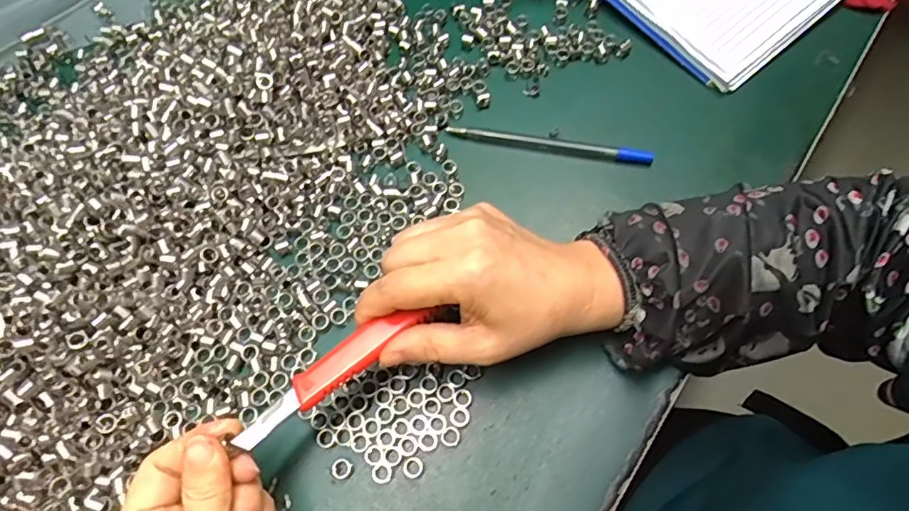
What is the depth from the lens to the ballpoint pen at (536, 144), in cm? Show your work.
Edges: (443, 129), (654, 159)
Actual span across the view ≈ 14.8 cm
Span in pixels = √((654 − 443)² + (159 − 129)²) = 213 px
Focal length ≈ 540 px
Distance from the camera = focal length × actual span / span in pixels = 540 × 14.8 / 213 = 37.5 cm
